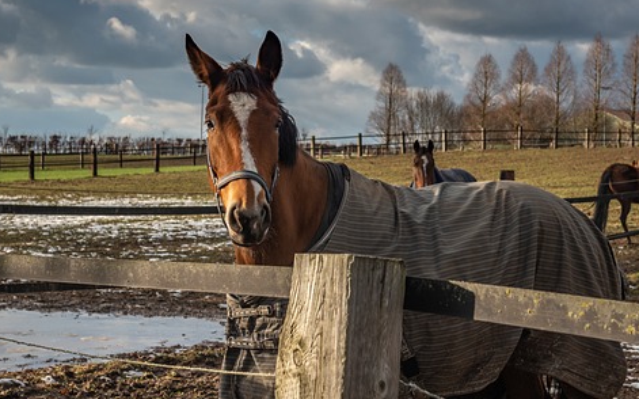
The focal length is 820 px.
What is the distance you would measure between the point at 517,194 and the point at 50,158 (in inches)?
2027

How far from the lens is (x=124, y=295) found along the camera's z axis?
34.4 ft

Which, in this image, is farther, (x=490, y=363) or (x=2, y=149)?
(x=2, y=149)

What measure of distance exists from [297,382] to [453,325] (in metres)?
1.39

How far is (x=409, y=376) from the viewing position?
3.14 metres

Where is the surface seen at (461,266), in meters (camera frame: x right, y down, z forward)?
(0.60, 0.28, 3.45)

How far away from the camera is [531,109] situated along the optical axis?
57166 millimetres

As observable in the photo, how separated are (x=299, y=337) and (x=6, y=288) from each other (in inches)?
155

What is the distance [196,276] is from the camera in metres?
2.43

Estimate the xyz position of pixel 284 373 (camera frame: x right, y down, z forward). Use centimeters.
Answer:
(-9, 45, 210)

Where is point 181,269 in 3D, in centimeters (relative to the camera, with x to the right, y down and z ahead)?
(-41, 21, 247)

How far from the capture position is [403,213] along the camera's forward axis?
3.53 metres

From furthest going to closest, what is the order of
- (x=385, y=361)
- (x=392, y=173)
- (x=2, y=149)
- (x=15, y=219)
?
(x=2, y=149) > (x=392, y=173) > (x=15, y=219) > (x=385, y=361)

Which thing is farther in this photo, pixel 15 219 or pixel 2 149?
pixel 2 149

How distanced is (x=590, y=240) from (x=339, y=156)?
42110 millimetres

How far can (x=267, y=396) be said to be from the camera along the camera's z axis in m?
3.00

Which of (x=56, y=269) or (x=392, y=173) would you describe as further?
(x=392, y=173)

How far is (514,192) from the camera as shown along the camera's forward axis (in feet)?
12.6

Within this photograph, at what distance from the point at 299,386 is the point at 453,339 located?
1.38 metres

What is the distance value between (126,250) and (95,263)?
481 inches

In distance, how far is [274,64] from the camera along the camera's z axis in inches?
153

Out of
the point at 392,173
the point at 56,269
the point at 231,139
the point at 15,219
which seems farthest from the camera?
the point at 392,173

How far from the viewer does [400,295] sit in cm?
200
